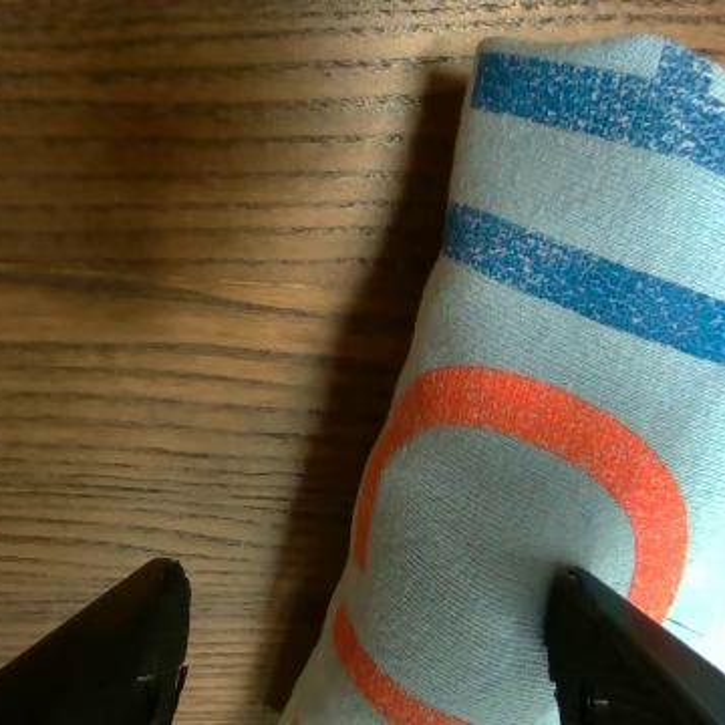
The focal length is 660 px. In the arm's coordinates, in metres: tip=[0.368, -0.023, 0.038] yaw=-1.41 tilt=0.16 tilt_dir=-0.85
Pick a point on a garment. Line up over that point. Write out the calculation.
Garment: pixel (705, 413)
Where the gripper would land: (360, 556)
Error right in the image: about 0.053 m
Error up in the image: about 0.023 m
Image right, in the arm's axes = (cos(yaw), sin(yaw)) = (cos(-1.41), sin(-1.41)) = (0.160, -0.987)
Image up, in the arm's axes = (-sin(yaw), cos(yaw)) = (0.987, 0.160)
Move = error right * image right + error up * image up = 0.053 * (0.160, -0.987) + 0.023 * (0.987, 0.160) = (0.031, -0.049) m
Target = tip + move = (0.368, -0.023) + (0.031, -0.049) = (0.399, -0.072) m
Length of the move = sqrt(0.031^2 + (-0.049)^2) = 0.058 m
Lined up before the move (within 0.02 m)? 0.058 >= 0.02, so no
